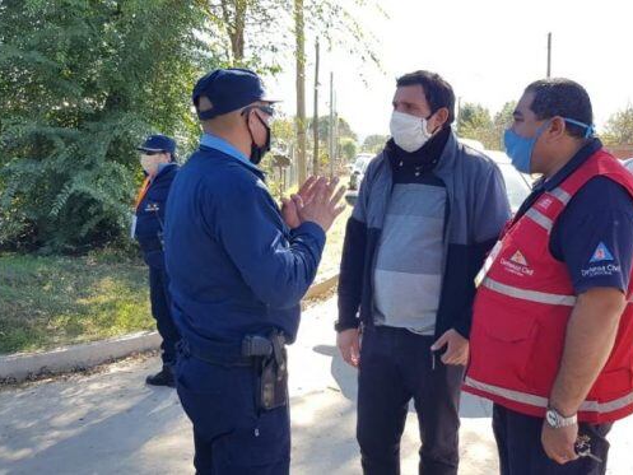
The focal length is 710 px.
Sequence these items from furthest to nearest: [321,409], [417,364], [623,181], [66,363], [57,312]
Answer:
[57,312] → [66,363] → [321,409] → [417,364] → [623,181]

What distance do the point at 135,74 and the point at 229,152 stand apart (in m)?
7.70

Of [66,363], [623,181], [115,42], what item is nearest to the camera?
[623,181]

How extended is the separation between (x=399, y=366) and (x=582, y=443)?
90cm

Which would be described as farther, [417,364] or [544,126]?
[417,364]

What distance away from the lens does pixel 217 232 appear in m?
2.21

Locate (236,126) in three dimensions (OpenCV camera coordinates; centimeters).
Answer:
(-26, -37, 239)

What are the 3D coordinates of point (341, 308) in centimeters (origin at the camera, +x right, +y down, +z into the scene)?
(11, 32, 318)

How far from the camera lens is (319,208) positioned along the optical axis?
8.04 feet

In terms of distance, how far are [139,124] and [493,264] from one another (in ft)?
25.2

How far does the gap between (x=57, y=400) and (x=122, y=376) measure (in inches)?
23.9

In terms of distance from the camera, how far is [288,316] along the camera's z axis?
2414 mm

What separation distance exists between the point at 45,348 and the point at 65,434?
1.60 m

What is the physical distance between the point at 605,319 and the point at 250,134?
1288 mm

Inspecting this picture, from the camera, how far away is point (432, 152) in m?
2.88

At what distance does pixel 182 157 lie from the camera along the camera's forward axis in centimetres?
958

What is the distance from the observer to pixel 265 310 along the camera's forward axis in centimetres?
232

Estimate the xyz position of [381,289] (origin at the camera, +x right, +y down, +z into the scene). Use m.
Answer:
(0.27, 0.21, 2.91)

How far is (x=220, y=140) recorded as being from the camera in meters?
2.36

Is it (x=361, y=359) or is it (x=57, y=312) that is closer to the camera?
(x=361, y=359)

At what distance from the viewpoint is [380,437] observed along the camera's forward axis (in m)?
2.90

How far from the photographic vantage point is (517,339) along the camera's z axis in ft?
7.00

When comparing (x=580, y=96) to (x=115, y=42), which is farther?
(x=115, y=42)
